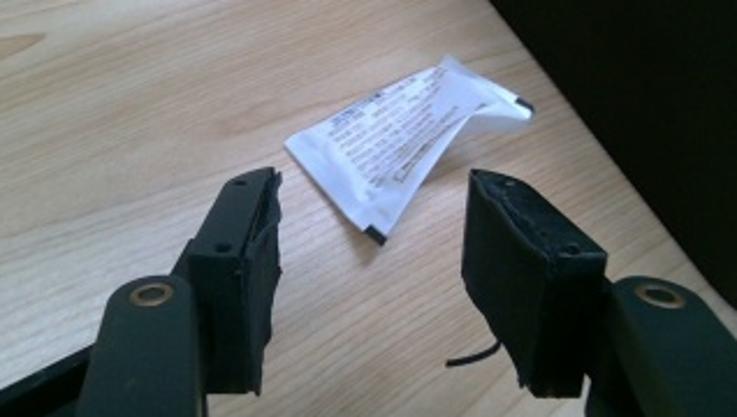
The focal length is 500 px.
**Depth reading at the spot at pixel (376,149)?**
15.5 cm.

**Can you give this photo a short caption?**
A white printed sachet lies on a light wood-grain surface in front of two black gripper fingers.

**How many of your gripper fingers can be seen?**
Two of my gripper fingers can be seen.

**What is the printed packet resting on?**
The packet is resting on a light wood-grain surface.

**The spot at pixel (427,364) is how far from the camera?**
14.0 cm.

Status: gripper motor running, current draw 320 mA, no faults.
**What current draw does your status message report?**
320 mA

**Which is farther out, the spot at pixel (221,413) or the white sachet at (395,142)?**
The white sachet at (395,142).

